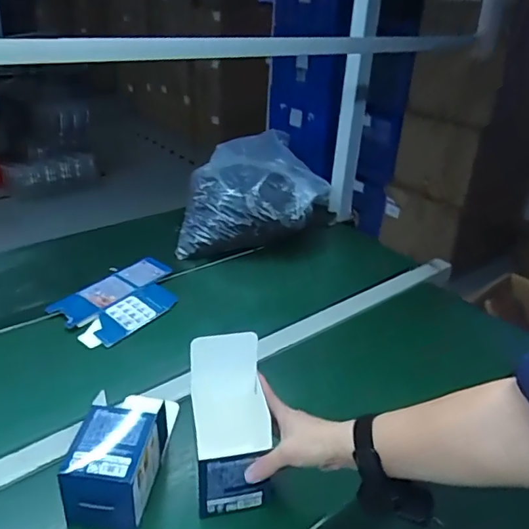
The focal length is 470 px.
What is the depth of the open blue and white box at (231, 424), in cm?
55.0
